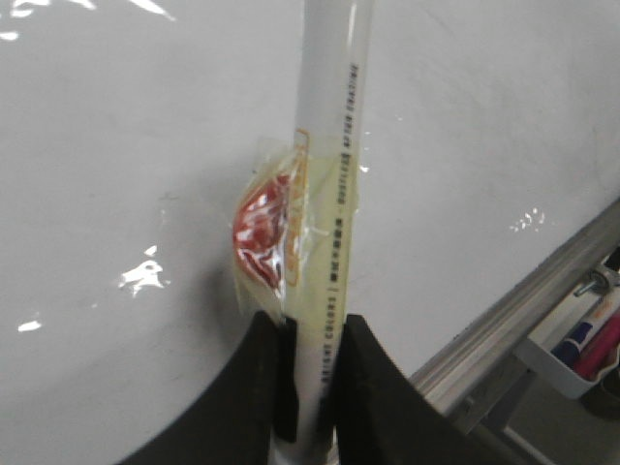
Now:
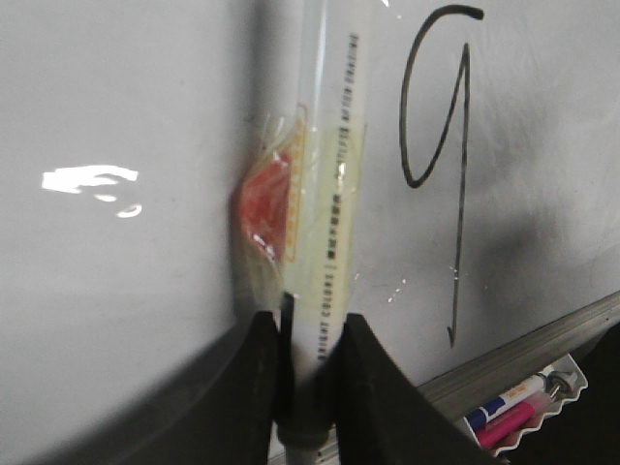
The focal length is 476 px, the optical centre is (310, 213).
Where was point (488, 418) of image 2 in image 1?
[580, 346]
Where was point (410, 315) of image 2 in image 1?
[404, 291]
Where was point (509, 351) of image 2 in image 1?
[531, 283]
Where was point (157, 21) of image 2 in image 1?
[53, 159]
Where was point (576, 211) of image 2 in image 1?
[550, 125]
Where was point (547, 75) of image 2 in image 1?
[452, 22]
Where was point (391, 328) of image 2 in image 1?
[391, 310]
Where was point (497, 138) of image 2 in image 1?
[423, 101]
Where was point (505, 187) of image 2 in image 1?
[454, 139]
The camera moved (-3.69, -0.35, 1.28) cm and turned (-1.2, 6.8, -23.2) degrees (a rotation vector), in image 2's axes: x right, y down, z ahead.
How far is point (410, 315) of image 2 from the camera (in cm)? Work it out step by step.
Same point in image 1: (404, 291)
Lens distortion: small
With the camera's turn undone = (404, 291) rotated by (1.2, -6.8, 23.2) degrees = (312, 299)
Shift in x = 312 - 410 = -98 px
Pixels from centre = 312 - 310 = 2 px
Depth = (focal length × move right - pixels from centre × move ahead) / shift = (476 × (-3.69) - 2 × 1.28) / (-98) = (-1756.44 - 2.56) / (-98) = -1759 / (-98) = 17.9 cm
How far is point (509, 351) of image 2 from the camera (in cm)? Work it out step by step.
Same point in image 1: (531, 283)
Lens distortion: small
With the camera's turn undone = (531, 283) rotated by (1.2, -6.8, 23.2) degrees = (426, 337)
Shift in x = 426 - 509 = -83 px
Pixels from centre = 426 - 310 = 116 px
Depth = (focal length × move right - pixels from centre × move ahead) / shift = (476 × (-3.69) - 116 × 1.28) / (-83) = (-1756.44 - 148.48) / (-83) = -1904.92 / (-83) = 23.0 cm
